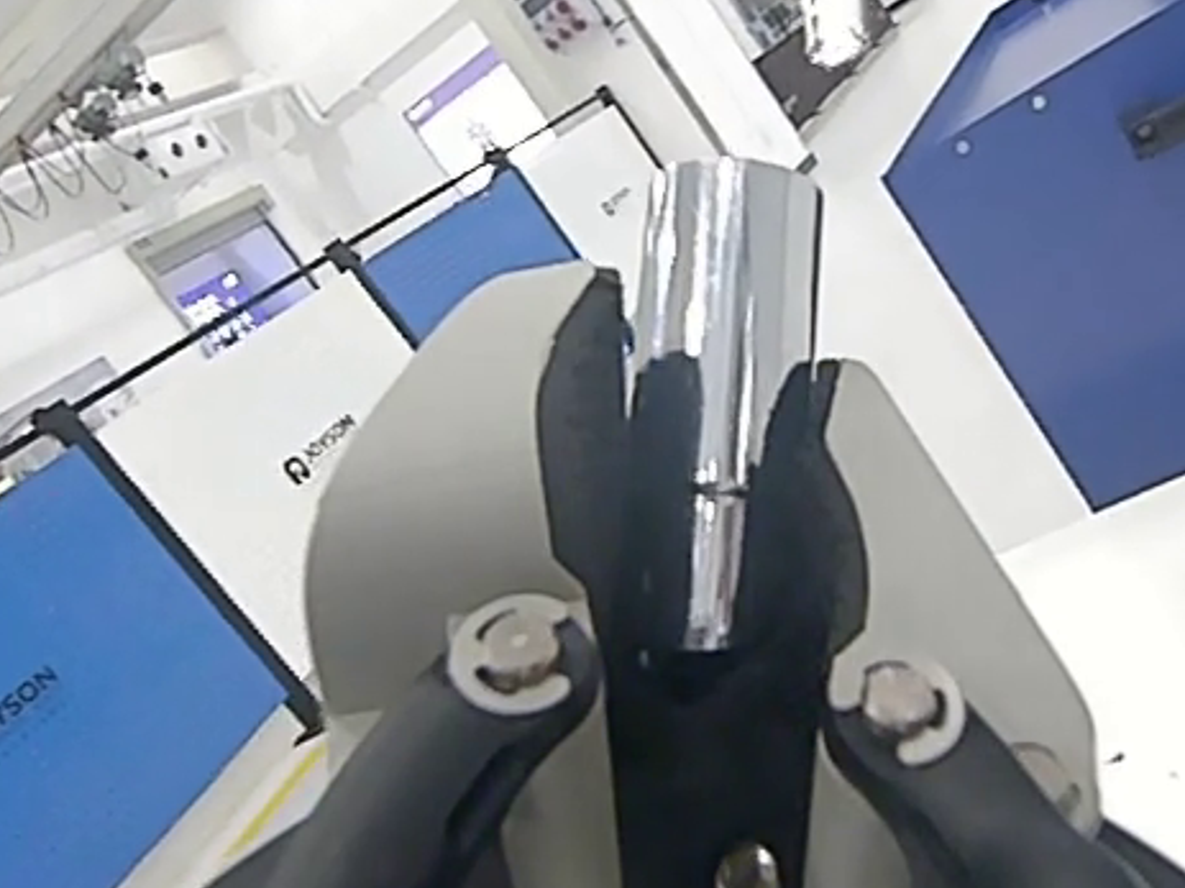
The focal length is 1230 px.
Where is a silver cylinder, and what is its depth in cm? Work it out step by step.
Pixel: (728, 236)
Edges: (703, 651), (737, 161)
Size in the image = √((737 - 703)² + (651 - 161)²) = 491 px
Real size ≈ 5.0 cm
Depth = focal length × real size / size in the image = 1230 × 5.0 / 491 = 12.5 cm
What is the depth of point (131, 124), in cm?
639.2
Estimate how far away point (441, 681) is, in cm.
9.3
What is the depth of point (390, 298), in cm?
474.3
